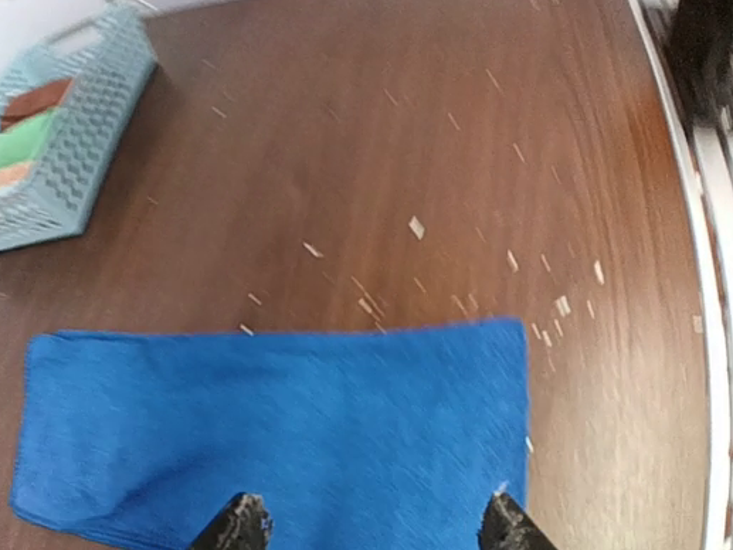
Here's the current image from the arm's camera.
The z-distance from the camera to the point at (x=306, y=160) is 35 centimeters.
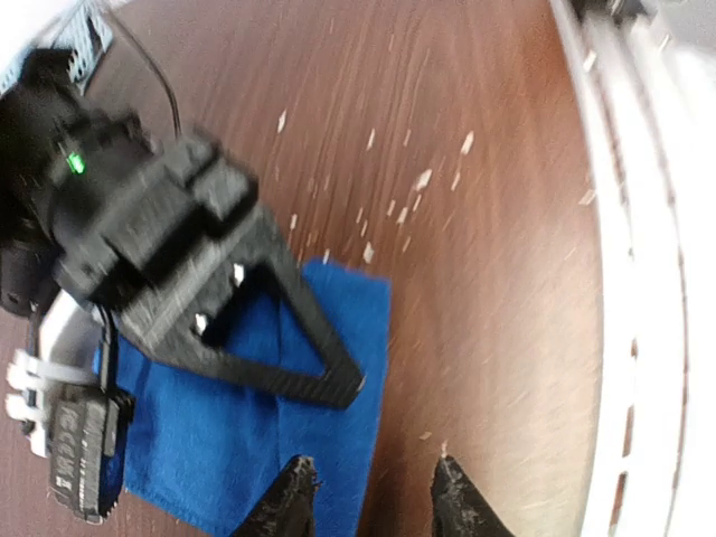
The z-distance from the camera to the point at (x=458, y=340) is 16 centimeters.
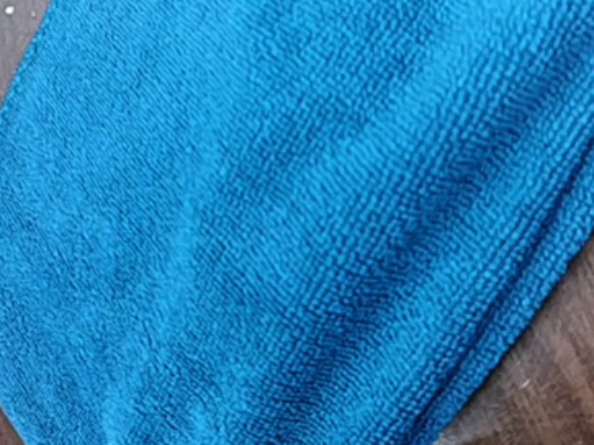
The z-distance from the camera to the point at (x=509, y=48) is 7 centimeters.
